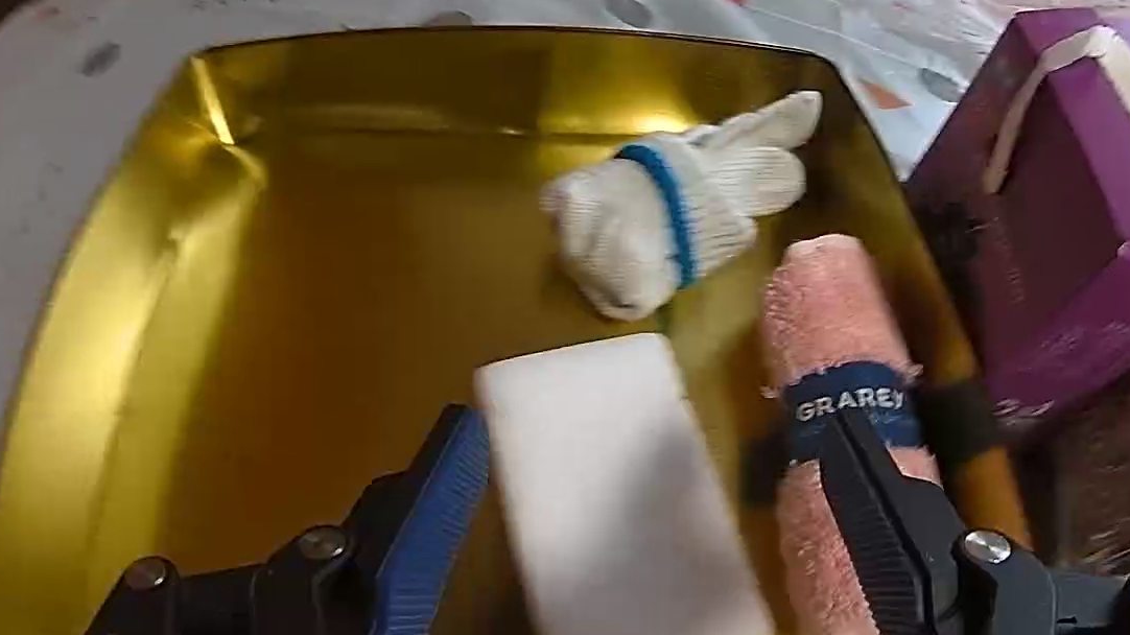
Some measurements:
Which is more close to camera, the white knit glove or the pink towel located at (826, 309)? the pink towel
Which is more close to camera, the gold tray or the purple box? the purple box
Looking at the white knit glove, how wide is it? I need it in cm. 4.5 centimetres
How far does the camera sit from the white sponge block? I need it in cm. 14.2 centimetres
How far apart are the purple box located at (1100, 257) and the gold tray located at (304, 253) in real space, point to point? I need it in cm. 25.7 centimetres
